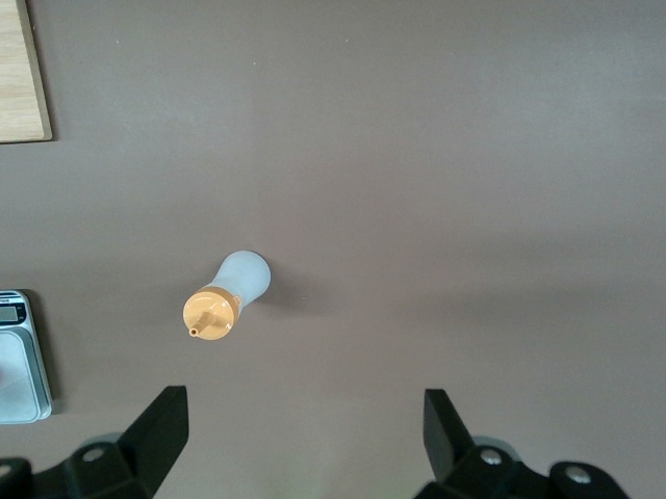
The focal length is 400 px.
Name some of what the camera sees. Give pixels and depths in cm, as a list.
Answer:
- sauce bottle (226, 295): 41.8 cm

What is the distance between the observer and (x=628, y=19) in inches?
19.08

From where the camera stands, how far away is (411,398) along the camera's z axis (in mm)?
602

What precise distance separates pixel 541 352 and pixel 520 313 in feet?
0.233

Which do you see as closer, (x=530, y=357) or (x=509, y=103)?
(x=509, y=103)

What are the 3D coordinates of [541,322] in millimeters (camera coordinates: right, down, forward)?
(294, 102, 571)

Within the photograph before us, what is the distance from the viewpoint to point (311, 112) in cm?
51.7

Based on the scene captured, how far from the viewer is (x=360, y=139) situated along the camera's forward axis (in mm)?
523

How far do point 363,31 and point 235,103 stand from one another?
184mm

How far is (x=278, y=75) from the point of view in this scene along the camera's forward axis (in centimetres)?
50.8

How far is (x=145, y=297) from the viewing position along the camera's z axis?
57.8cm

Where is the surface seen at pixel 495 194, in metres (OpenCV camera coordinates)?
(0.213, -0.075, 0.534)

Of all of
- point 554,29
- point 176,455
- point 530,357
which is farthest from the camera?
point 530,357

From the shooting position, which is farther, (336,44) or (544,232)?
(544,232)

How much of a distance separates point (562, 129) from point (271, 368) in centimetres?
51.7

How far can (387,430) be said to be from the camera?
61.5 cm

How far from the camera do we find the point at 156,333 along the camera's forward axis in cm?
59.0

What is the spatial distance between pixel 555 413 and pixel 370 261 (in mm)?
367
